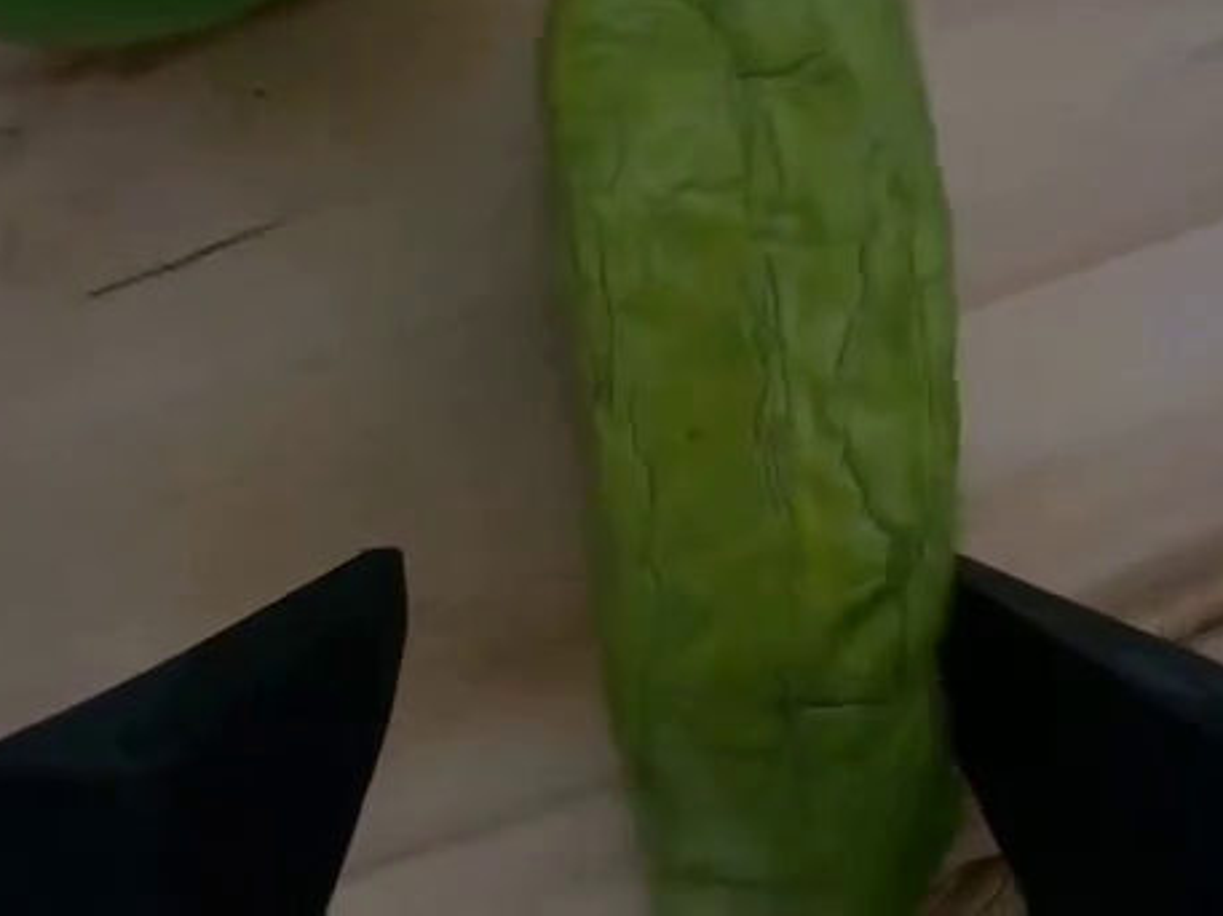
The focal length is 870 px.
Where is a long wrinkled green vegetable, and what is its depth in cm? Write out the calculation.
Location: (756, 207)
Opposite edges: (594, 446), (953, 411)
Size in the image = sqrt((953 - 594)**2 + (446 - 411)**2) = 361 px
Physical size ~ 3.6 cm
Distance from the camera = focal length * physical size / size in the image = 870 * 3.6 / 361 = 8.7 cm
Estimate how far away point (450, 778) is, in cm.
11.9
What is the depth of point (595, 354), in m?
0.083
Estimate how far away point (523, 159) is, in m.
0.113
